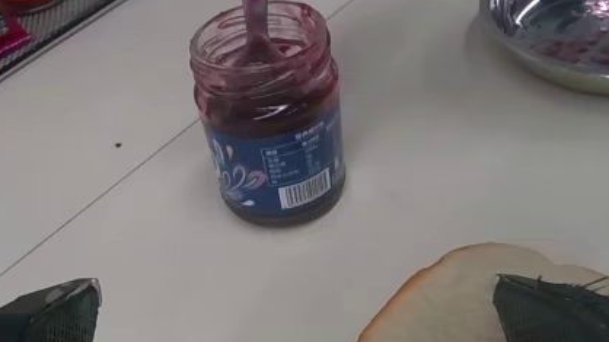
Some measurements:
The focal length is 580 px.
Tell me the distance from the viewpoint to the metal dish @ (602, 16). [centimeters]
31.0 centimeters
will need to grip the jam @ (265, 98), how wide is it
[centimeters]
5.4 centimeters
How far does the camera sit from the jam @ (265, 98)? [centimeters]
21.1 centimeters
